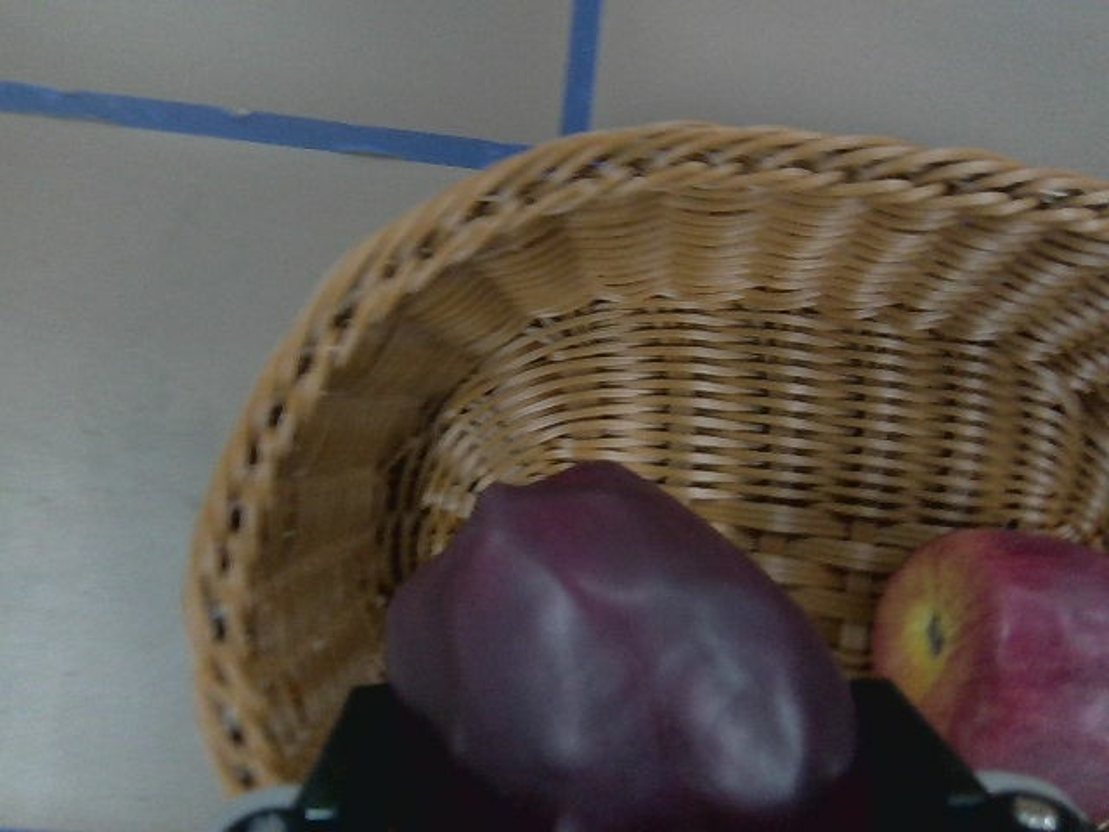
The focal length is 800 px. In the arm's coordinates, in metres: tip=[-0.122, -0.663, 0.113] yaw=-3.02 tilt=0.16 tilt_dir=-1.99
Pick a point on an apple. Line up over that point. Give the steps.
Apple: at (1014, 683)
Spot straight below the gripper: (619, 711)
Gap right in the picture ≈ 0.111 m
Gap up in the picture ≈ -0.012 m (measured parallel to the ground, though from here the point appears above the landing spot)
Picture right, in the arm's axes = (cos(yaw), sin(yaw)) = (cos(-3.02), sin(-3.02)) = (-0.993, -0.121)
Picture up, in the arm's axes = (-sin(yaw), cos(yaw)) = (0.121, -0.993)
Move = gap right * picture right + gap up * picture up = 0.111 * (-0.993, -0.121) + (-0.012) * (0.121, -0.993) = (-0.112, -0.002) m
Goal = tip + move = (-0.122, -0.663) + (-0.112, -0.002) = (-0.234, -0.665) m
Length of the move = sqrt((-0.112)^2 + (-0.002)^2) = 0.112 m
Lined up to begin with (within 0.02 m)? 0.112 >= 0.02, so no
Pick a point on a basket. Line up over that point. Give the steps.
Basket: at (837, 337)
Spot straight below the gripper: (619, 711)
Gap right in the picture ≈ 0.090 m
Gap up in the picture ≈ 0.088 m
Picture right, in the arm's axes = (cos(yaw), sin(yaw)) = (cos(-3.02), sin(-3.02)) = (-0.993, -0.121)
Picture up, in the arm's axes = (-sin(yaw), cos(yaw)) = (0.121, -0.993)
Move = gap right * picture right + gap up * picture up = 0.090 * (-0.993, -0.121) + 0.088 * (0.121, -0.993) = (-0.079, -0.098) m
Goal = tip + move = (-0.122, -0.663) + (-0.079, -0.098) = (-0.201, -0.761) m
Length of the move = sqrt((-0.079)^2 + (-0.098)^2) = 0.126 m
Lined up to begin with (within 0.02 m)? 0.126 >= 0.02, so no
